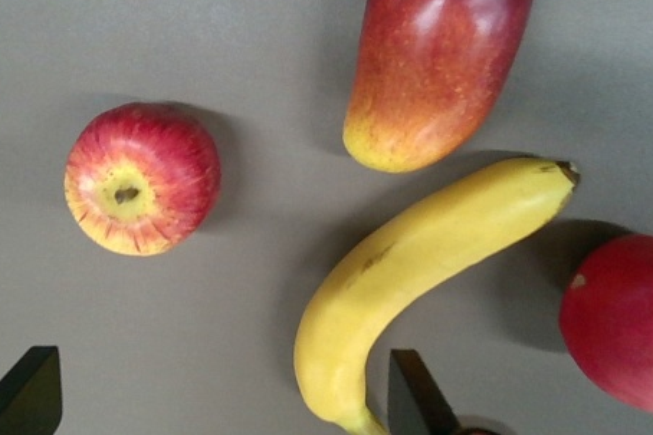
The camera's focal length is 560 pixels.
Query: To push the banana at pixel x=495, y=206 toward the small red apple at pixel x=636, y=320, which side of the banana at pixel x=495, y=206 does my hand go on, left or right, from the camera's view?
Result: left
Query: If the banana at pixel x=495, y=206 is handed over to where the small red apple at pixel x=636, y=320 sits, which way does it travel in the image, right or left?
Result: right
Query: If this image loads line by line from the top down, which of the small red apple at pixel x=636, y=320 or the banana at pixel x=495, y=206 appears on screen first?
Result: the banana
Query: Suppose the picture is drawn on a screen starting at its bottom row. Which shows up first, the banana at pixel x=495, y=206 or the small red apple at pixel x=636, y=320?
Result: the small red apple
